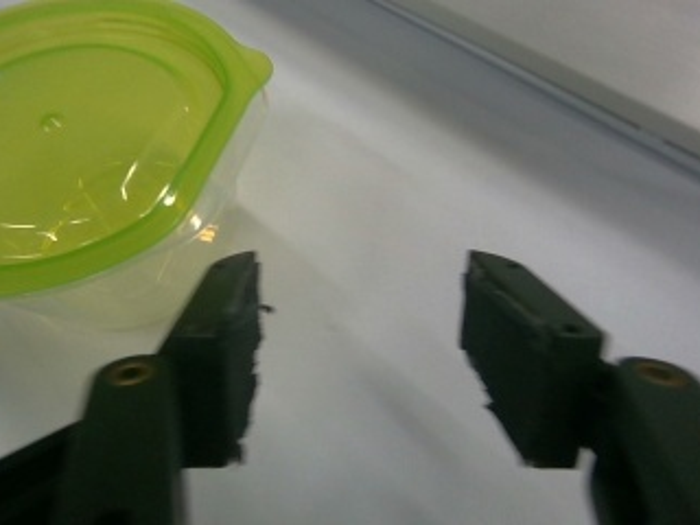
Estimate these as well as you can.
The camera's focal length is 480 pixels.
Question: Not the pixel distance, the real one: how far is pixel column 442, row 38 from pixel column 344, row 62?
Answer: Close to 0.047 metres.

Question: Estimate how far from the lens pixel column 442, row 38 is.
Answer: I'd estimate 0.220 metres.

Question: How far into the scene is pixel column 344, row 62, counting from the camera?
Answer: Estimated at 0.215 metres.

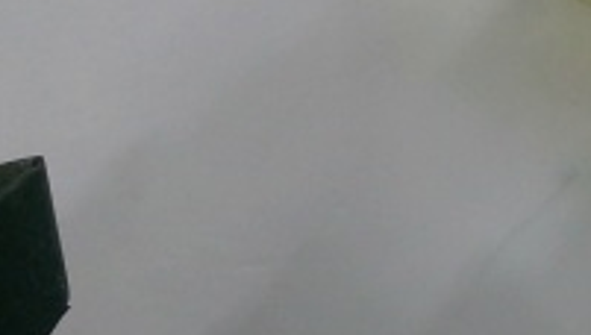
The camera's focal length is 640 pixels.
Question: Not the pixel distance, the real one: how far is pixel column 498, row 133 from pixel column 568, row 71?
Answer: Close to 0.022 metres.

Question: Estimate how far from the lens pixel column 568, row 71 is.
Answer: I'd estimate 0.140 metres.

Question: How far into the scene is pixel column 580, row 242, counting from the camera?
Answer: Estimated at 0.122 metres.

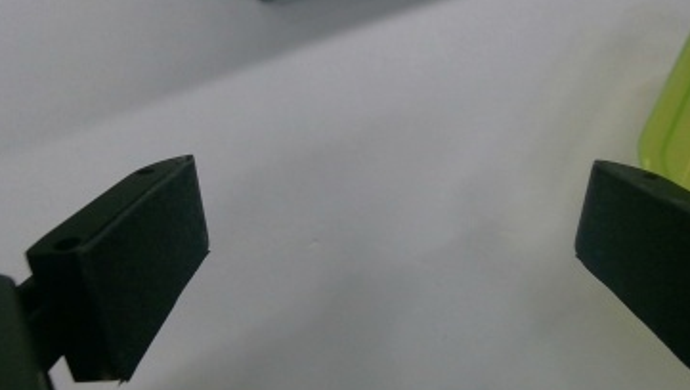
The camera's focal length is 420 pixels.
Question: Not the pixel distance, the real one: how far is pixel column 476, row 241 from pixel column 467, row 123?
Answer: Close to 0.057 metres.

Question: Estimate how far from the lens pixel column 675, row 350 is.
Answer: I'd estimate 0.071 metres.

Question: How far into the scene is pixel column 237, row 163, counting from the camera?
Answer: Estimated at 0.168 metres.

